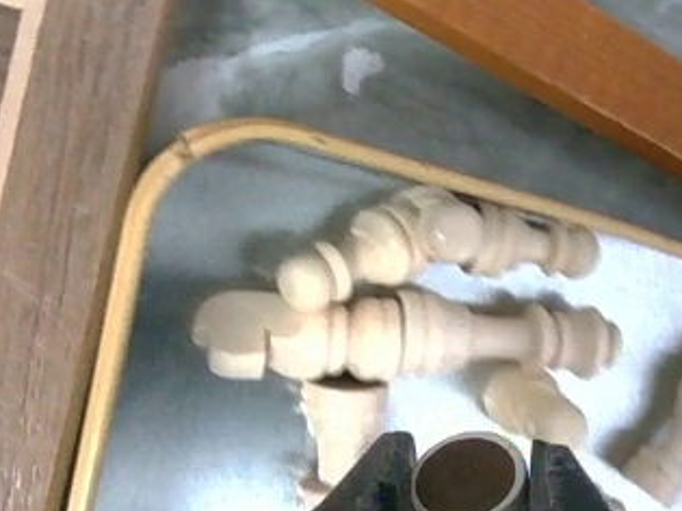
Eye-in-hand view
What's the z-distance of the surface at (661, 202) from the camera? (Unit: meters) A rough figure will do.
Depth: 0.21 m.

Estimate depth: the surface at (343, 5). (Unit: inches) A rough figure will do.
The camera is 8 in from the surface at (343, 5).

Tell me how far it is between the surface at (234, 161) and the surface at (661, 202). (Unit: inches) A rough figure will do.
Around 4 in.

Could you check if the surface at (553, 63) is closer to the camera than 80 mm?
no

